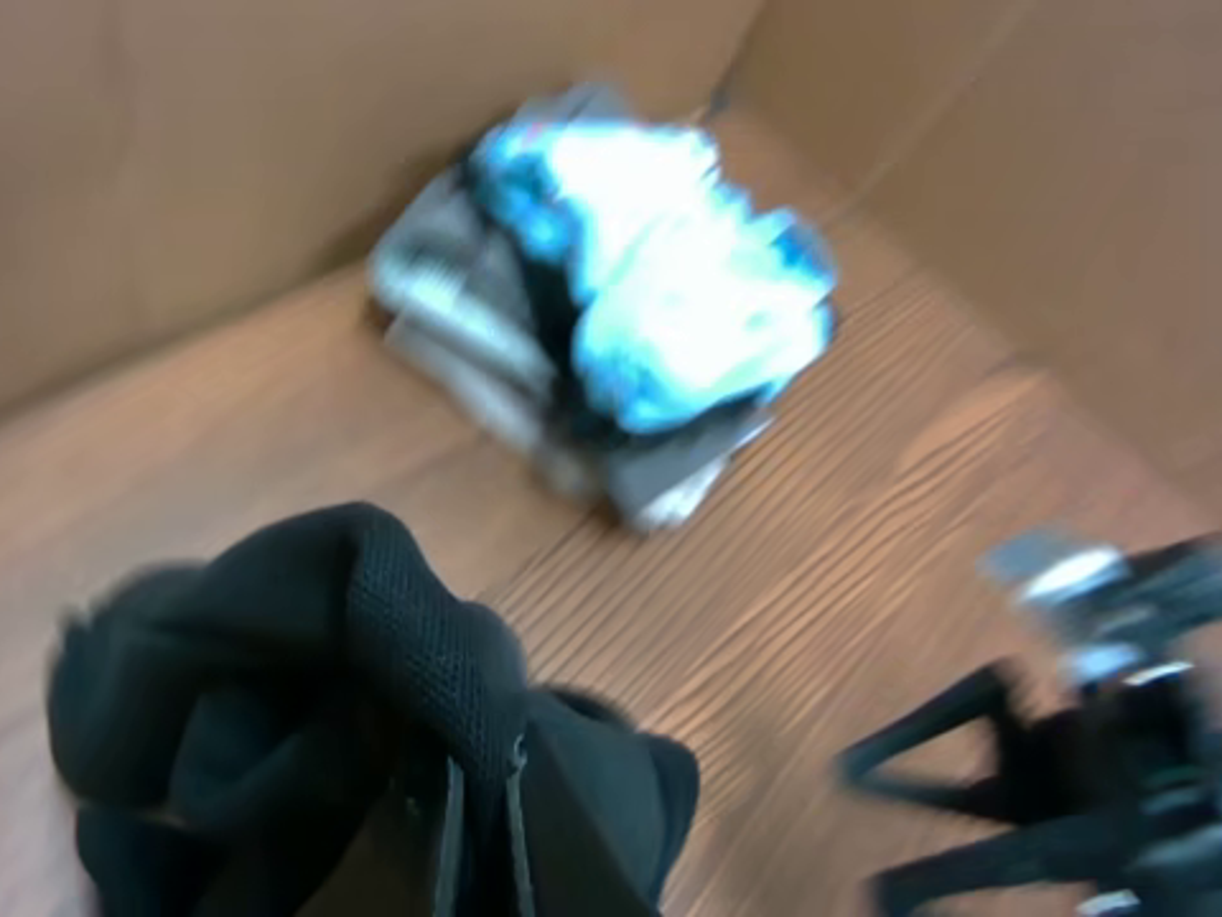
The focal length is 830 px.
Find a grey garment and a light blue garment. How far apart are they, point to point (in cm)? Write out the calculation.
Grey garment: at (444, 268), depth ≈ 53.1 cm
Light blue garment: at (703, 278), depth ≈ 49.9 cm
Difference across the image ≈ 15.9 cm
Depth difference = 53.1 − 49.9 = 3.2 cm
Straight-line distance = √(difference across the image² + depth difference²) = √(15.9² + 3.2²) = 16.2 cm
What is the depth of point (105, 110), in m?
0.384
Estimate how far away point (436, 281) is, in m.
0.535
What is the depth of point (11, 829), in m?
0.388
